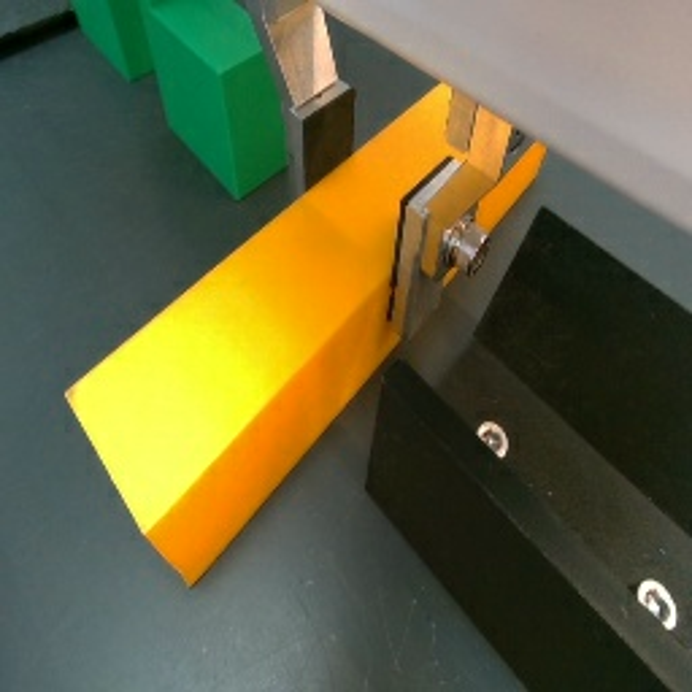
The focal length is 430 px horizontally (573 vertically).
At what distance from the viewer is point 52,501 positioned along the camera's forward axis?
0.13 meters

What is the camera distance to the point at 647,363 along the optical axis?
125 millimetres

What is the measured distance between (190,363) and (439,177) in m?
0.07

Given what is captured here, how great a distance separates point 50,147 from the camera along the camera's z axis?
20.4cm

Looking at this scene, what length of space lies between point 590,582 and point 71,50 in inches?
12.15

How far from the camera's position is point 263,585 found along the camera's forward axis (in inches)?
4.70

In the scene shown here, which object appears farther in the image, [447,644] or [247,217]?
[247,217]

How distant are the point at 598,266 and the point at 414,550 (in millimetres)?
86

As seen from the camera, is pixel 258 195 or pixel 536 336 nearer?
pixel 536 336

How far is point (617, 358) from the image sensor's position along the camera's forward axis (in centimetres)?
12.9

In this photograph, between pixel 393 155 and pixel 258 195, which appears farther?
pixel 258 195

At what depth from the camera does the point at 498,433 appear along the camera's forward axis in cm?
12.8

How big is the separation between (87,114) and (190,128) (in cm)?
6.6

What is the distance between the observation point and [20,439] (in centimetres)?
13.6

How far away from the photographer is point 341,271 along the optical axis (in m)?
0.12

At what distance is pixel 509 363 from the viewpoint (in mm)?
146

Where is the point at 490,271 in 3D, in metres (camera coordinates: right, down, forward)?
(0.064, -0.024, 0.176)

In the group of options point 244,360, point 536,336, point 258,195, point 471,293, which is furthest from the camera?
point 258,195

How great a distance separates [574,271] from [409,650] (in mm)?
99

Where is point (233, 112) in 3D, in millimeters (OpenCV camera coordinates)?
(-41, -70, 166)

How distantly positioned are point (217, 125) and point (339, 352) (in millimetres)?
100

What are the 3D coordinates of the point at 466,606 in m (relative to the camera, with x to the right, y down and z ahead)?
(0.035, 0.053, 0.114)

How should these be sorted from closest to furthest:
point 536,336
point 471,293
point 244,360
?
point 244,360, point 536,336, point 471,293
